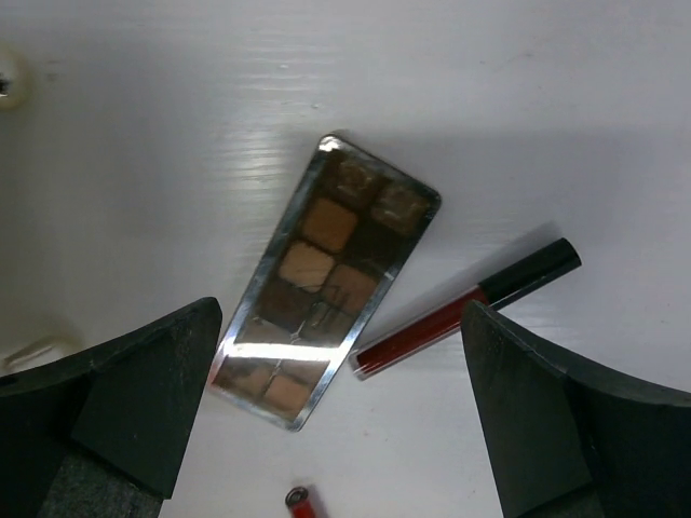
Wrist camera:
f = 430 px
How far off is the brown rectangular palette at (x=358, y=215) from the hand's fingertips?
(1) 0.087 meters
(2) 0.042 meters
2
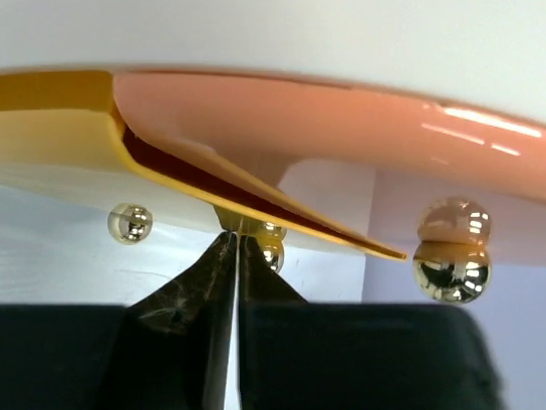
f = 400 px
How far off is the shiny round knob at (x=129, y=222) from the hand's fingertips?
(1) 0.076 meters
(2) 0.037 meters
1
